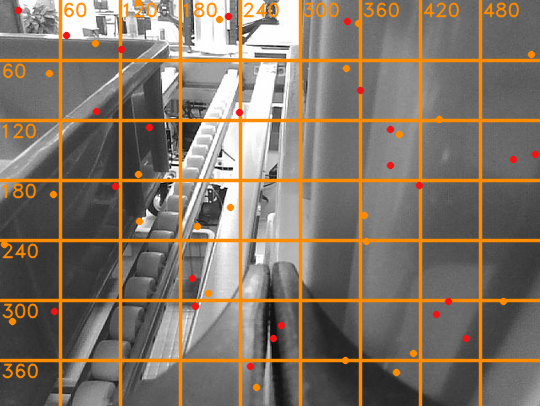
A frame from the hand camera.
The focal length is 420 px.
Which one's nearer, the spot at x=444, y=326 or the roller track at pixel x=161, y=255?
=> spot at x=444, y=326
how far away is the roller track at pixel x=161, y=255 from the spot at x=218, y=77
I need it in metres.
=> 0.687
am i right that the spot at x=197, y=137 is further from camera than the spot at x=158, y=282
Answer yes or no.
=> yes
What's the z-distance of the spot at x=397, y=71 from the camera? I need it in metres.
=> 0.095
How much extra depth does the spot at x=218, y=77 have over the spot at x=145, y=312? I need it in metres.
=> 0.625
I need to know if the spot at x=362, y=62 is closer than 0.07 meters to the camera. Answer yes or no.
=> no
